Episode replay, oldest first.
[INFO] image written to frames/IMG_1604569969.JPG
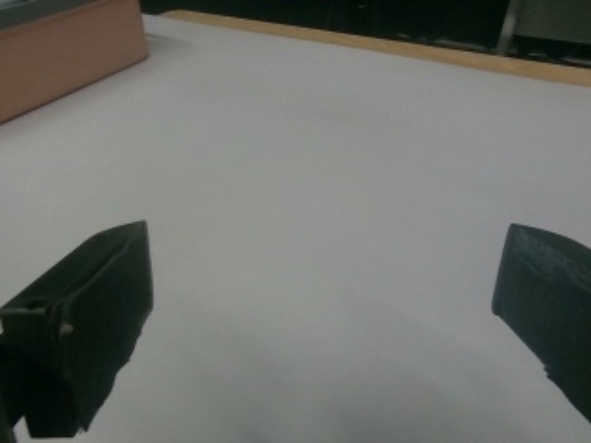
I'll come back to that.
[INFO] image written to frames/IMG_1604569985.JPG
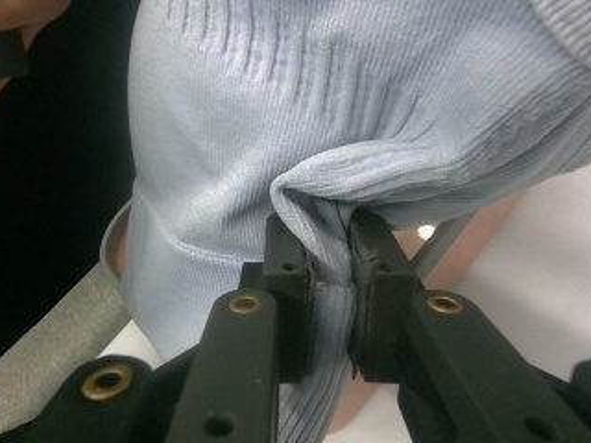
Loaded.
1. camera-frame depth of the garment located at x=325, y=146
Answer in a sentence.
The camera's distance to the garment located at x=325, y=146 comes out to 0.095 meters.
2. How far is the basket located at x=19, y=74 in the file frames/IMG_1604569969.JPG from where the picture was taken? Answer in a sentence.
Looking through the camera, the basket located at x=19, y=74 in the file frames/IMG_1604569969.JPG is about 0.353 meters away.
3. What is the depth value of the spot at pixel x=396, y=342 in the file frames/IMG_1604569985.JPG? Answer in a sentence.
The distance between the lens and the spot at pixel x=396, y=342 in the file frames/IMG_1604569985.JPG is 0.079 meters.
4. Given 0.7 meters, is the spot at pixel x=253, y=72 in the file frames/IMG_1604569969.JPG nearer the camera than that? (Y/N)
Y
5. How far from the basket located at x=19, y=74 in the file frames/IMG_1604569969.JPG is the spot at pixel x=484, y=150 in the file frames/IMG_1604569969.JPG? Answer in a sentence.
The Euclidean distance from the spot at pixel x=484, y=150 in the file frames/IMG_1604569969.JPG to the basket located at x=19, y=74 in the file frames/IMG_1604569969.JPG measures 0.399 meters.
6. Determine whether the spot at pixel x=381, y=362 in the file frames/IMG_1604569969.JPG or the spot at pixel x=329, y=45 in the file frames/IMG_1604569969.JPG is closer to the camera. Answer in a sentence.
Depth-wise, of the spot at pixel x=381, y=362 in the file frames/IMG_1604569969.JPG and the spot at pixel x=329, y=45 in the file frames/IMG_1604569969.JPG, the nearer is the spot at pixel x=381, y=362 in the file frames/IMG_1604569969.JPG.
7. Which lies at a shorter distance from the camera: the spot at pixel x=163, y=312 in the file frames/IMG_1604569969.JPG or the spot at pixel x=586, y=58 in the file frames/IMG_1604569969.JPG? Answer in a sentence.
When the spot at pixel x=163, y=312 in the file frames/IMG_1604569969.JPG and the spot at pixel x=586, y=58 in the file frames/IMG_1604569969.JPG are compared by distance to the camera, the closer is the spot at pixel x=163, y=312 in the file frames/IMG_1604569969.JPG.
